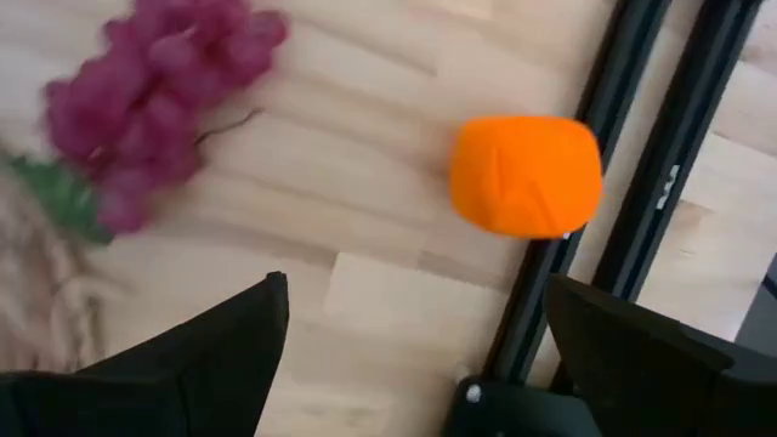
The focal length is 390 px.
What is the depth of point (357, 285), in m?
0.243
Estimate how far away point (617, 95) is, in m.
0.231
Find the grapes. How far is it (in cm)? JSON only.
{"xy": [152, 105], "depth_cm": 15.9}
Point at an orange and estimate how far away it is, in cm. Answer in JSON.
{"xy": [526, 174], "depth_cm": 17.4}
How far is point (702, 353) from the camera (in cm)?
6.3
